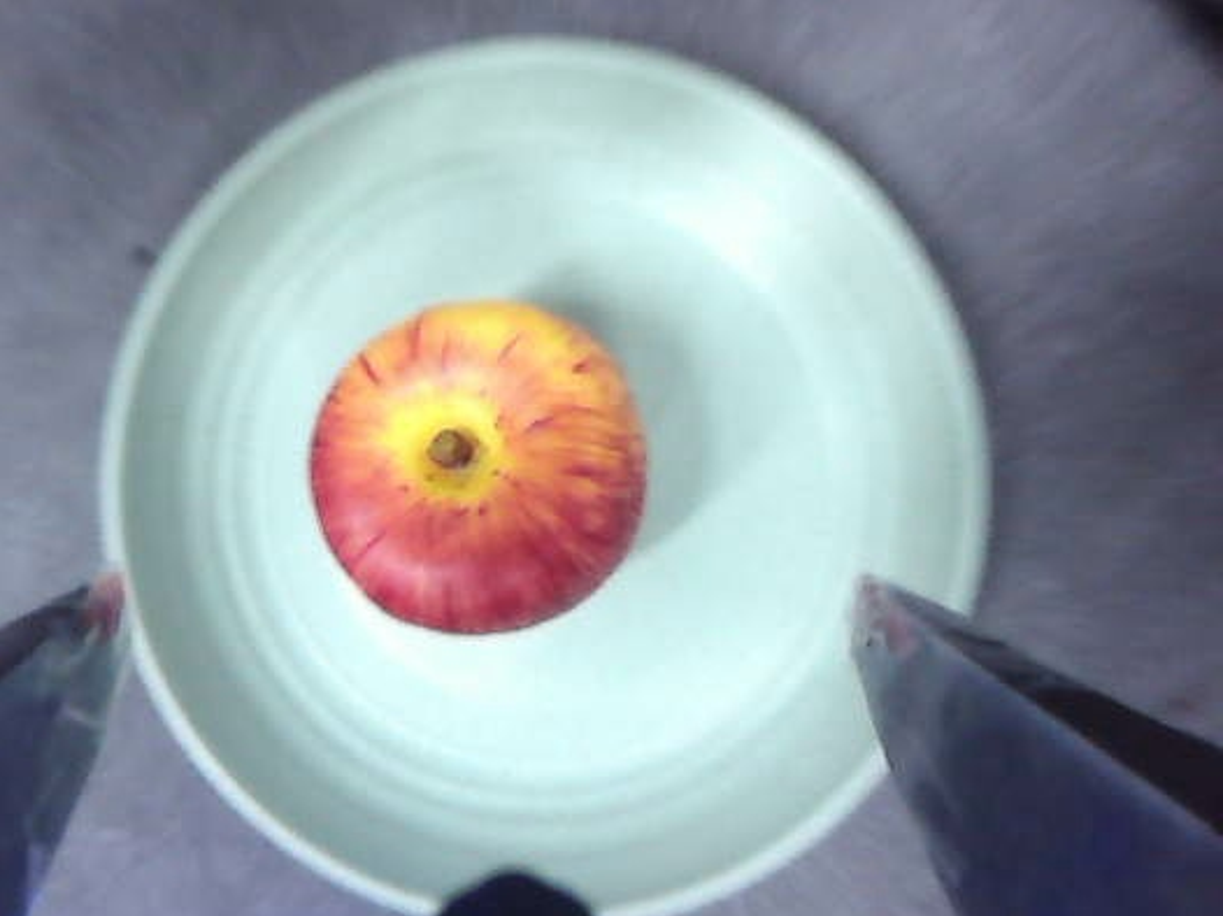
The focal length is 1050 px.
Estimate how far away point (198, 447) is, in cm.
26.0
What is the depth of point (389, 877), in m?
0.238
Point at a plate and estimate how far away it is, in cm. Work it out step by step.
Position in the image: (347, 717)
Edges: (102, 454), (984, 507)
Size in the image = sqrt((984 - 102)**2 + (507 - 454)**2) = 884 px
True size ~ 20.1 cm
Distance = focal length * true size / size in the image = 1050 * 20.1 / 884 = 23.9 cm
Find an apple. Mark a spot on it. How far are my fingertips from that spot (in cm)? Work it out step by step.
Where the fingertips would meet: at (496, 603), depth ~ 13.4 cm
Apple: at (475, 463), depth ~ 19.4 cm
Forward = object depth - fingertip depth = 19.4 - 13.4 = 6.0 cm
Right of the fingertips ~ -0.4 cm
Down from the fingertips ~ -1.4 cm
Distance = sqrt(forward**2 + right**2 + down**2) = sqrt(6.0**2 + (-0.4)**2 + (-1.4)**2) = 6.2 cm
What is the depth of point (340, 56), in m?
0.271
